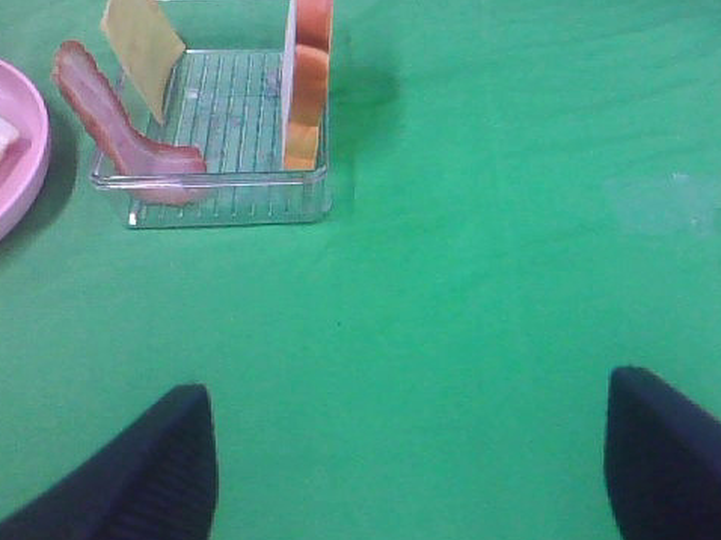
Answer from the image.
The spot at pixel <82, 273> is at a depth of 17.6 inches.
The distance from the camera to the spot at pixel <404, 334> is 16.5 inches.
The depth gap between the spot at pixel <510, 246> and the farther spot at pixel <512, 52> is 4.3 inches.
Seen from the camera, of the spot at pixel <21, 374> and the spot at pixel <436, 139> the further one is the spot at pixel <436, 139>.
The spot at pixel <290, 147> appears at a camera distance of 18.3 inches.
